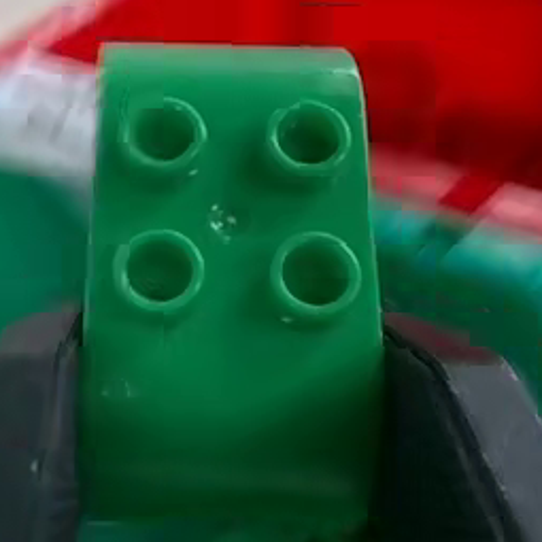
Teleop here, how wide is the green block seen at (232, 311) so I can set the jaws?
A grasp on the green block seen at (232, 311) requires a jaw opening of about 3cm.

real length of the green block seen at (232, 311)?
The longest measurement of the green block seen at (232, 311) is around 5cm.

